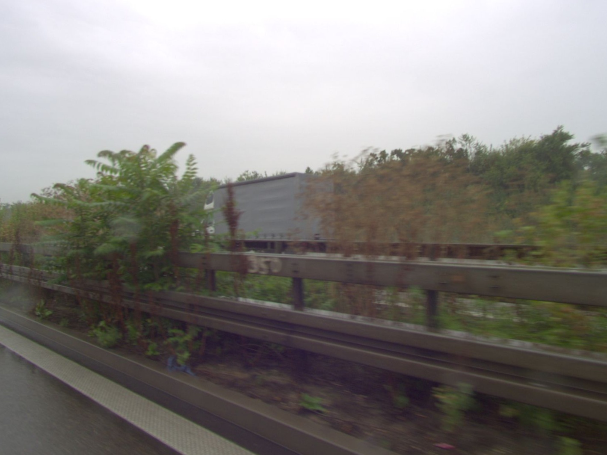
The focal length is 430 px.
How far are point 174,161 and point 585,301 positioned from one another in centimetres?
368

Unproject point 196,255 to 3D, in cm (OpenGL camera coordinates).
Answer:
(-117, -30, -465)

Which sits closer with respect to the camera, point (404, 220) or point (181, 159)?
point (404, 220)

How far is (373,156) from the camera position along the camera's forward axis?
4.30m

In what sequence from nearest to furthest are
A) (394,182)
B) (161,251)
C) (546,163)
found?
(394,182)
(161,251)
(546,163)

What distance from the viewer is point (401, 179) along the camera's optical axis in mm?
3850

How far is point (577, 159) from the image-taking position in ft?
82.6

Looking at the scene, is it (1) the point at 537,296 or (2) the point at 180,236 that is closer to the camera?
(1) the point at 537,296

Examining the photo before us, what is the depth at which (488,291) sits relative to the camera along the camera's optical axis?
8.74 feet

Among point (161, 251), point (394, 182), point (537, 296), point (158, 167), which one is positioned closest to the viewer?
point (537, 296)

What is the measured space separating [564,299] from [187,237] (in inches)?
144

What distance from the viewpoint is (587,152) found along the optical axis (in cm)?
2457

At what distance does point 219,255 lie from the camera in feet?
14.2

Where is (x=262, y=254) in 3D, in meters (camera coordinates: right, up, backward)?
(-0.38, -0.24, -3.89)

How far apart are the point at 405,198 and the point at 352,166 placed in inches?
23.2

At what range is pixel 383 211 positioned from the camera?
3.61m

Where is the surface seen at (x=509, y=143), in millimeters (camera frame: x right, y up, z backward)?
(12684, 5067, -26430)

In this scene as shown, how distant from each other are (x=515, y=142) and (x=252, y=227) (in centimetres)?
2535

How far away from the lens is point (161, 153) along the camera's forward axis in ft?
14.7

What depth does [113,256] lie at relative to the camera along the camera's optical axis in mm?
5736

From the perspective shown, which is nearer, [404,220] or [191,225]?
[404,220]

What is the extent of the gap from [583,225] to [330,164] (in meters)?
2.58

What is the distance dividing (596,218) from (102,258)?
591cm
